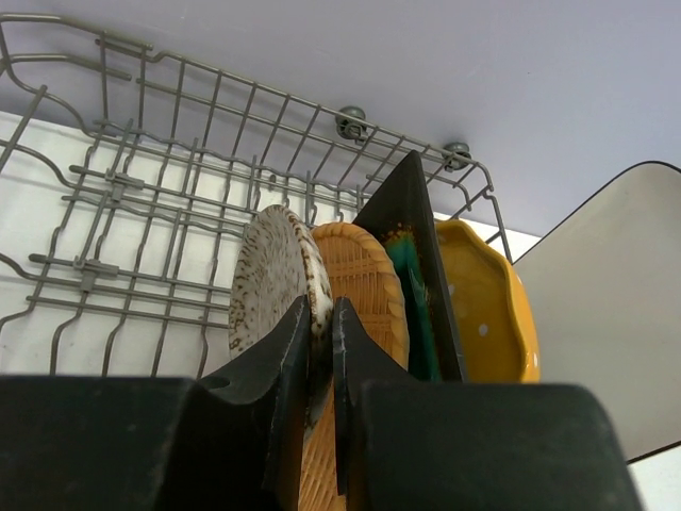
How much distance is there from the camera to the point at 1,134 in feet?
1.101

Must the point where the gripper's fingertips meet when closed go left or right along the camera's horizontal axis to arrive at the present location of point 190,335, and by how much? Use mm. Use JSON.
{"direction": "left", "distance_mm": 109}

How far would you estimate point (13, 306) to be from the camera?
280mm

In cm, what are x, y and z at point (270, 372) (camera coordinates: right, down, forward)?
(-1.4, 2.2, 8.1)

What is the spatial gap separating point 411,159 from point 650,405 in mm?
189

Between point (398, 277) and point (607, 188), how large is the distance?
174 millimetres

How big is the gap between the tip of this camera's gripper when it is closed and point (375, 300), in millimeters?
70

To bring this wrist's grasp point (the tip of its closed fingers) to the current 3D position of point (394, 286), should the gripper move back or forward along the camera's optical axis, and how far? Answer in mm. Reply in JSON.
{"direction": "forward", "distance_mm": 48}

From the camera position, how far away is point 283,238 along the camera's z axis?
0.184 metres

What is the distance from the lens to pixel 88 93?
34.9 cm

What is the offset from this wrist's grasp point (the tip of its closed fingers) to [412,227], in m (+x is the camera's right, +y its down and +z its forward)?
(0.041, -0.033, 0.056)

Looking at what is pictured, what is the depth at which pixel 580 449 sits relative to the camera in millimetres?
31

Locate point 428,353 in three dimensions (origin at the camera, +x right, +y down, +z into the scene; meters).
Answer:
(0.036, 0.038, 0.173)

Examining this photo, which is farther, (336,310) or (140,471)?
(336,310)

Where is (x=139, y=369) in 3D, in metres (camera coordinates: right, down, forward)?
(-0.142, 0.077, 0.293)

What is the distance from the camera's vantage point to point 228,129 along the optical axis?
1.286 feet

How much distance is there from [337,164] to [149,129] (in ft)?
0.601

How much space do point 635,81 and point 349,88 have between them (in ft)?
0.871

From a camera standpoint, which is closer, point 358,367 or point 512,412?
point 512,412

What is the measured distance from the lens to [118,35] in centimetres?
31.1

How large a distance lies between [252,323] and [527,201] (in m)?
0.417

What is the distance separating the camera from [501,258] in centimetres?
21.9

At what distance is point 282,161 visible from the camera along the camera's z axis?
427mm

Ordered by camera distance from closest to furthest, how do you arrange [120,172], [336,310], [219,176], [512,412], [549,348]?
[512,412] < [336,310] < [549,348] < [120,172] < [219,176]

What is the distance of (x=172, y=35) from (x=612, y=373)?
388 millimetres

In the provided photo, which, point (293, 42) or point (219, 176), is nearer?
point (293, 42)

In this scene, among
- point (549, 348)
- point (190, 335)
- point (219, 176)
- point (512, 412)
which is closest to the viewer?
point (512, 412)
